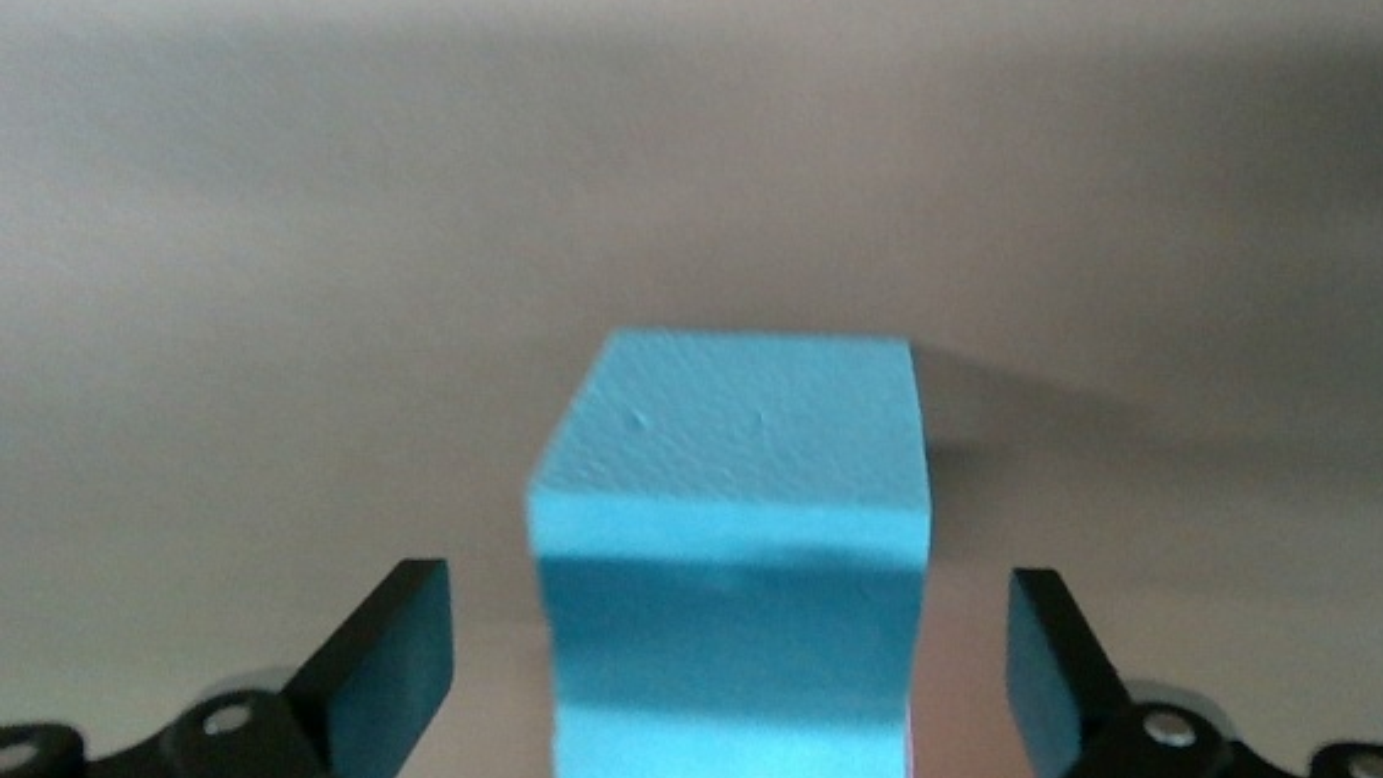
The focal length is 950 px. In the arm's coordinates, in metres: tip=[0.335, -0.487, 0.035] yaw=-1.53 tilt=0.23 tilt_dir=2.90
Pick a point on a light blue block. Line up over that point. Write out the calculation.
Light blue block: pixel (738, 573)
Going straight down, the gripper lands at: (731, 616)
Error right in the image ~ 0.005 m
Error up in the image ~ 0.022 m
Image right, in the arm's axes = (cos(yaw), sin(yaw)) = (cos(-1.53), sin(-1.53)) = (0.041, -0.999)
Image up, in the arm's axes = (-sin(yaw), cos(yaw)) = (0.999, 0.041)
Move = error right * image right + error up * image up = 0.005 * (0.041, -0.999) + 0.022 * (0.999, 0.041) = (0.022, -0.004) m
Target = tip + move = (0.335, -0.487) + (0.022, -0.004) = (0.357, -0.491) m
Length of the move = sqrt(0.022**2 + (-0.004)**2) = 0.022 m
Lined up before the move (within 0.02 m)? 0.022 >= 0.02, so no
